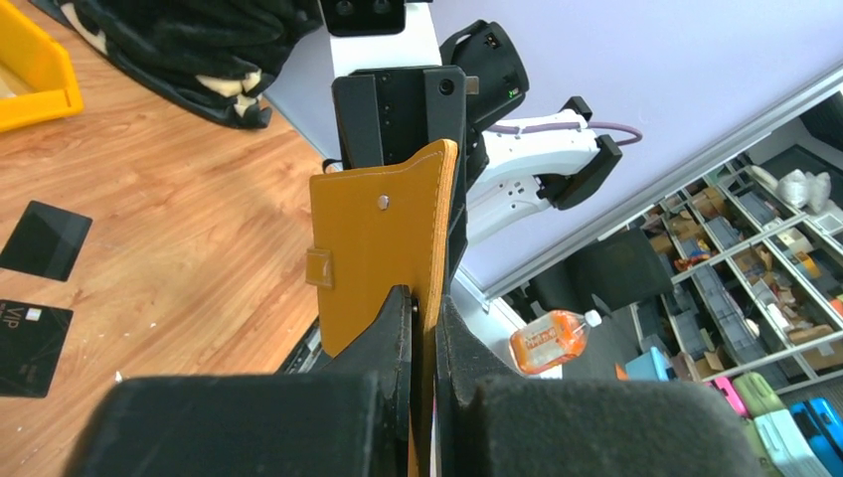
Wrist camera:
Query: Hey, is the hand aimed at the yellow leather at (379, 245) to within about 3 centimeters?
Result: yes
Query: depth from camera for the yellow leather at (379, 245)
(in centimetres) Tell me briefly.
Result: About 15.5 centimeters from the camera.
